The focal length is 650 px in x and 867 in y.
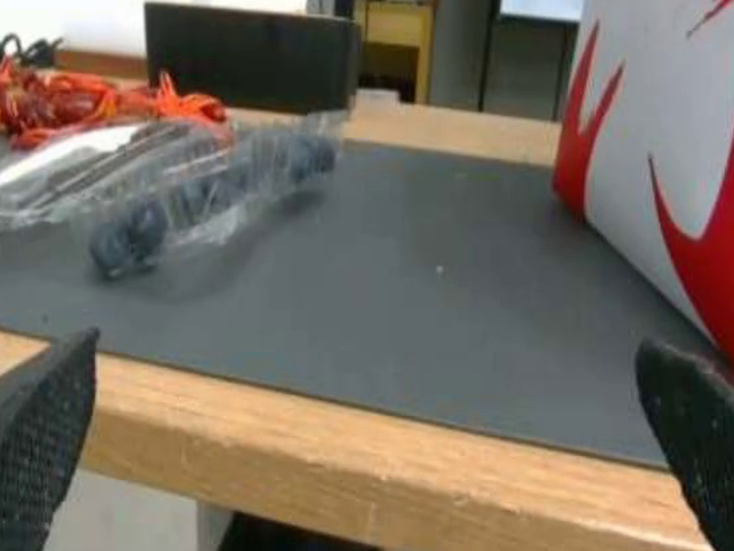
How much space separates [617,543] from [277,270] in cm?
19.5

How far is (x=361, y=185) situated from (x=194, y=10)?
0.319 metres

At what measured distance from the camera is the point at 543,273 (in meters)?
0.375

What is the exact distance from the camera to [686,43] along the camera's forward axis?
12.19 inches

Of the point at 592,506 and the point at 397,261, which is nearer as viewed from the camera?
the point at 592,506

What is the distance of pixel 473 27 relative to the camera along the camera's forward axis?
2.674 meters

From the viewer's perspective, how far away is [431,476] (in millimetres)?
212

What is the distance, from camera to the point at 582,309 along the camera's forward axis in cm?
33.6

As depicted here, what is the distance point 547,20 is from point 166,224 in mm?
2296

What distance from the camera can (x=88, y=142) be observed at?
395mm

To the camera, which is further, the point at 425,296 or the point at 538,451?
the point at 425,296

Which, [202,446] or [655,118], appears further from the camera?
[655,118]

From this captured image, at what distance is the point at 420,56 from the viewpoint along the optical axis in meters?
2.429

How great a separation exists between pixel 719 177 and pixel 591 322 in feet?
0.237

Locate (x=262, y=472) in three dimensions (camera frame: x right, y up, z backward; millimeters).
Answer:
(-36, -51, -217)

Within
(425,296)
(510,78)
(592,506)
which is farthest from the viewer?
(510,78)

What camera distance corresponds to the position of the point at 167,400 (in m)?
0.230

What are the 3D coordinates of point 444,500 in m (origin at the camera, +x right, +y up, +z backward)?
(0.024, -0.055, -0.208)

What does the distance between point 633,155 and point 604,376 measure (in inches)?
4.75

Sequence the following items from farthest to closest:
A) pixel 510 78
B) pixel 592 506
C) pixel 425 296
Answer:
pixel 510 78
pixel 425 296
pixel 592 506

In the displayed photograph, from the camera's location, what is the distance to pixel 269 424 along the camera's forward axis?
225mm

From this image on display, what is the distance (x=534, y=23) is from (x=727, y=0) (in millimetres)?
2241

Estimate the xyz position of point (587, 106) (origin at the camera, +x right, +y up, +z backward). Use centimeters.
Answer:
(13.8, 7.9, -42.9)
